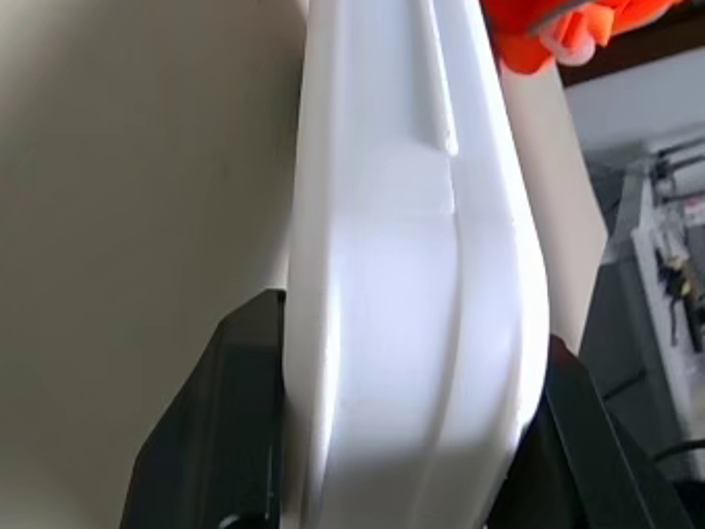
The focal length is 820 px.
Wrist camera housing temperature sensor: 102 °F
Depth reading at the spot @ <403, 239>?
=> 93 mm
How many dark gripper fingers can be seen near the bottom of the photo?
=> There are two gripper fingers.
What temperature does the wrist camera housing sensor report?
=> 102 °F
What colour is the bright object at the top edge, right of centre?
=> Bright orange
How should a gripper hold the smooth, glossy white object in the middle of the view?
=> Grip it firmly but gently on its sides, since its shiny surface could slip or scratch.
